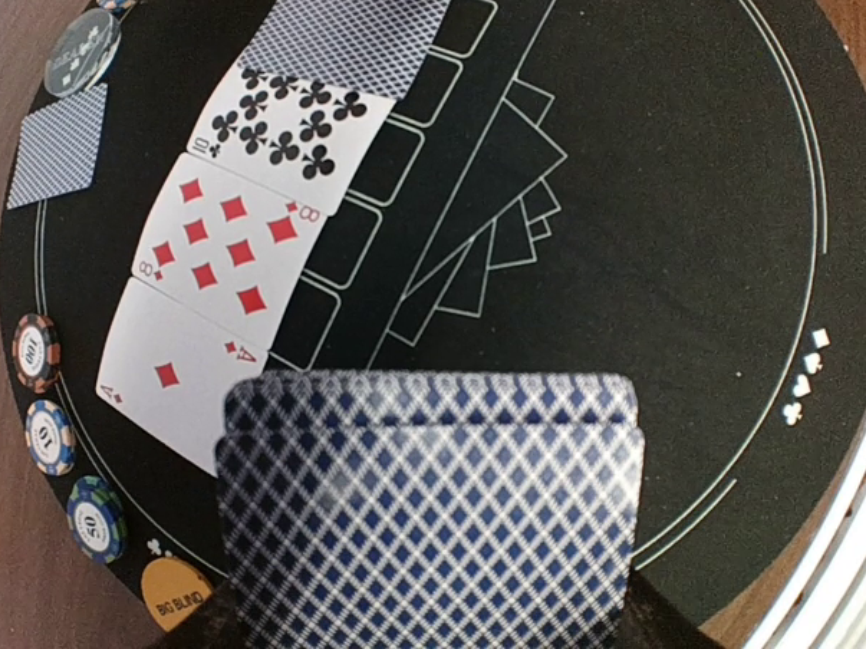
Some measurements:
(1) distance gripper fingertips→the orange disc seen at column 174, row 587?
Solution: 17.0 centimeters, roughly.
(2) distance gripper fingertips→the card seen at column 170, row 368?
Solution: 15.3 centimeters, roughly.
